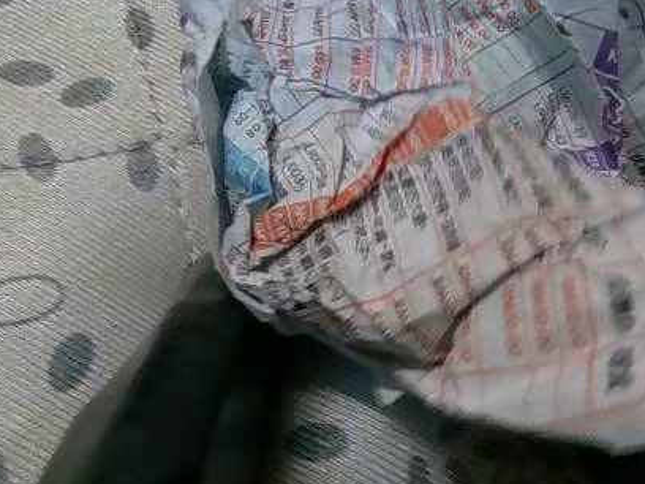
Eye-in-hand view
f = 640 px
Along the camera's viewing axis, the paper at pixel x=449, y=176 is 7cm out.
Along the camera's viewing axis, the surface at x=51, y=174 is 10cm out.
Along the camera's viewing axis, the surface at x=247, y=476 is 8cm out.
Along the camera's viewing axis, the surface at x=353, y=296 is 7cm out.
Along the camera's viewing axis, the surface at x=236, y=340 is 8cm out.
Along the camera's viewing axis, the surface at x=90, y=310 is 9cm out.
